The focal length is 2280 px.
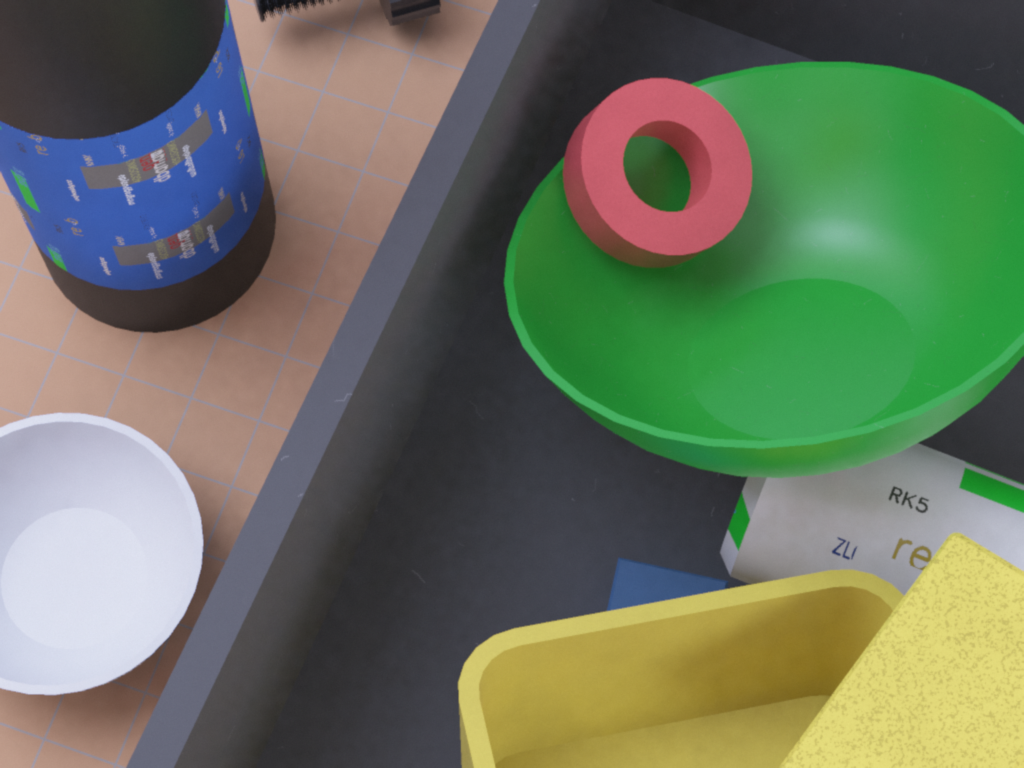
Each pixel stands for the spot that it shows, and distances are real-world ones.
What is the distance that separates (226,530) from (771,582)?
0.679ft

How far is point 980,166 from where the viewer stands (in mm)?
761

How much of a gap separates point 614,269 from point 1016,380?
156mm

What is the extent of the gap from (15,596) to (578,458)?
0.203 meters

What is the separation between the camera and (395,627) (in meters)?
0.790

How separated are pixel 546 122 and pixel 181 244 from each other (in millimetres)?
151

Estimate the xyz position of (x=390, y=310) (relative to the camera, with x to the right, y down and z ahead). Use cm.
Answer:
(-3.8, -2.3, 70.6)

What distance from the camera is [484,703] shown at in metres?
0.705

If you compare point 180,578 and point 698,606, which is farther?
point 180,578

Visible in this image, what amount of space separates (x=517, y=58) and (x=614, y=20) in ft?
0.457

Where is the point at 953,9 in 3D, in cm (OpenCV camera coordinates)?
(15.5, -13.1, 79.9)

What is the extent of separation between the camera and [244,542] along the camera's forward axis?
0.679m

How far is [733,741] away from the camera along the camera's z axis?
2.465 ft

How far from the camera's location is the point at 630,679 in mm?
726

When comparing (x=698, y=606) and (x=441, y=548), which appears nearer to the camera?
(x=698, y=606)

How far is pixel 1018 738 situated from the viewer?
0.652 m

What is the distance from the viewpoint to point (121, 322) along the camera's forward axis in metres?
0.827

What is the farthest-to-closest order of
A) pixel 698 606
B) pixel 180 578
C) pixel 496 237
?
pixel 496 237 → pixel 180 578 → pixel 698 606

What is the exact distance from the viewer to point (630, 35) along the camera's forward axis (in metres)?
0.872

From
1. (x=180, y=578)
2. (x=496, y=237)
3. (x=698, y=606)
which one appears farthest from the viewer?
(x=496, y=237)

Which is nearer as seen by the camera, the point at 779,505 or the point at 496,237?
the point at 779,505

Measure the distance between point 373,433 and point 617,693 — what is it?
117 mm

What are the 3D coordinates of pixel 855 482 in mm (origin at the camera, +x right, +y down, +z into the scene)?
(112, 32, 740)
